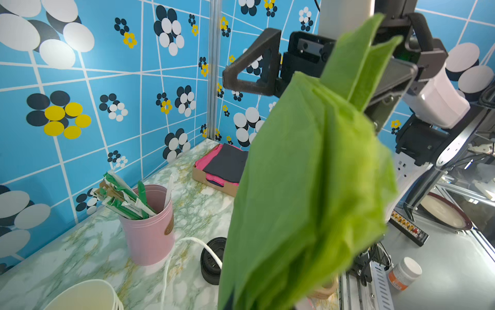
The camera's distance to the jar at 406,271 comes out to 45.9 centimeters.
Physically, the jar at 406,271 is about 9.1 centimeters in length.
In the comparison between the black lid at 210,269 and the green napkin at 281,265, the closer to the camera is the green napkin.
